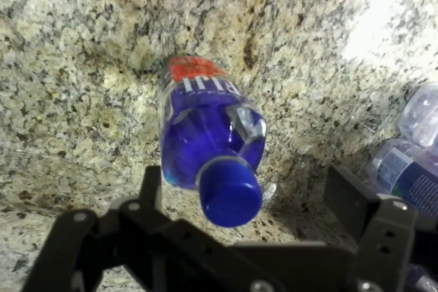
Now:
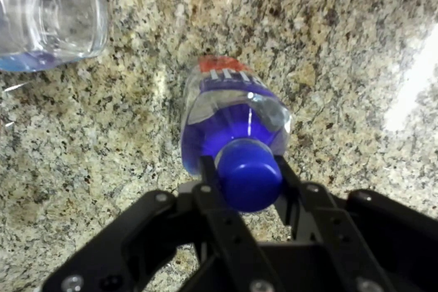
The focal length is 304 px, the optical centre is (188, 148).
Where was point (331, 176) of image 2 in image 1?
[300, 15]
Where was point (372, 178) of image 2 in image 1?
[347, 23]
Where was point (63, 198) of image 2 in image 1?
out of view
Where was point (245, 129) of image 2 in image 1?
moved
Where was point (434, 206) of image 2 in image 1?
[405, 69]
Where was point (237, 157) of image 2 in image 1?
moved
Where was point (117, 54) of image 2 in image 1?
out of view
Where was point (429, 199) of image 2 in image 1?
[402, 58]
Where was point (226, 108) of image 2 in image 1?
moved
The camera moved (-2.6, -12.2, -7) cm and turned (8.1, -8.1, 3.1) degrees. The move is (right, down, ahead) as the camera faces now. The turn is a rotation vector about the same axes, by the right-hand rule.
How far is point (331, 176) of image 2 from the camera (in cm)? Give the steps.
Match in image 1: (300, 15)
Lens distortion: small
Corrected for the turn = (300, 15) rotated by (-8.1, 8.1, -3.1) degrees = (338, 50)
Shift in y = 50 - 176 = -126 px
Pixels from centre = 50 - 148 = -98 px
Depth = (focal length × move down - pixels from centre × move ahead) / shift = (304 × (-12.2) - (-98) × (-7)) / (-126) = (-3708.8 - 686) / (-126) = -4394.8 / (-126) = 34.9 cm
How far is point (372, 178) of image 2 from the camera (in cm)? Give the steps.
Match in image 1: (347, 23)
Lens distortion: small
Corrected for the turn = (347, 23) rotated by (-8.1, 8.1, -3.1) degrees = (390, 53)
Shift in y = 53 - 178 = -125 px
Pixels from centre = 53 - 148 = -95 px
Depth = (focal length × move down - pixels from centre × move ahead) / shift = (304 × (-12.2) - (-95) × (-7)) / (-125) = (-3708.8 - 665) / (-125) = -4373.8 / (-125) = 35.0 cm
